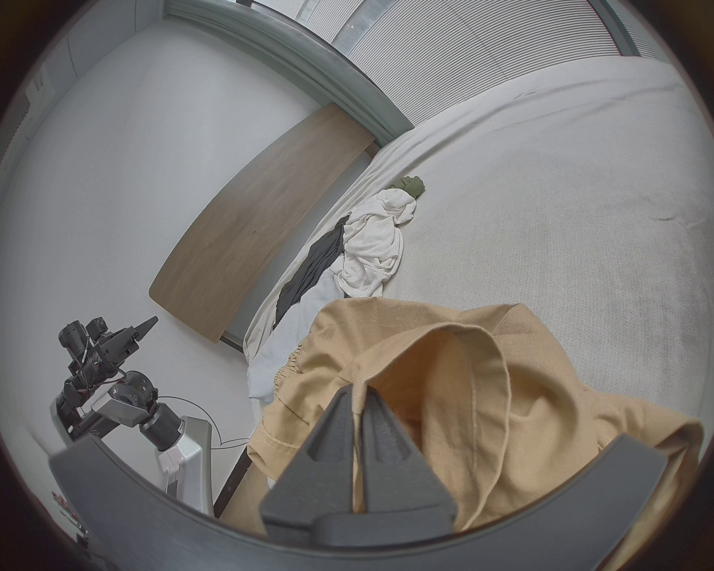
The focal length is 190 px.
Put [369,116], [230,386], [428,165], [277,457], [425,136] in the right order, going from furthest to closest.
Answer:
[369,116] → [230,386] → [425,136] → [428,165] → [277,457]

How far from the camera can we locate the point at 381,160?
863mm

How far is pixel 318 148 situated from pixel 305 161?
12.7cm

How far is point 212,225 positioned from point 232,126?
23.56 inches

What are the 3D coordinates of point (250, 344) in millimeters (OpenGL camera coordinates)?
(-419, -227, -686)

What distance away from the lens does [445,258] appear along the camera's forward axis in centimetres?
22.2

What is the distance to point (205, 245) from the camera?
2.281ft

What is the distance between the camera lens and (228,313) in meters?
0.746

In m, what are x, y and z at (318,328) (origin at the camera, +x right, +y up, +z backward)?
(-0.041, -0.045, -0.198)

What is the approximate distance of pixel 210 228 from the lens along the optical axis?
0.702 meters

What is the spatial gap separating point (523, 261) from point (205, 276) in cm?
97.7

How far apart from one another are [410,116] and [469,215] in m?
1.169

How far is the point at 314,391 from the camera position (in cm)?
15.3

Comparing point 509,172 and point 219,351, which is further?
point 219,351

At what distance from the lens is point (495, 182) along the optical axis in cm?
21.6

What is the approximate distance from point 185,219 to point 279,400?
1.000m

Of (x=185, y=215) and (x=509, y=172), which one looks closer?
(x=509, y=172)

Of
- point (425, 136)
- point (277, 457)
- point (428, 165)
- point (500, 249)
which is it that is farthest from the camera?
point (425, 136)

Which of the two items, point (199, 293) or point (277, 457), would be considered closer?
point (277, 457)

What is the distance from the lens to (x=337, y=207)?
33.17 inches

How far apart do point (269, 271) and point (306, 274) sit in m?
0.507

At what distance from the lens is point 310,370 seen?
0.174m

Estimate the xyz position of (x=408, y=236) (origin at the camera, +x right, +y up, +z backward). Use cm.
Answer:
(8.6, 8.3, -31.2)
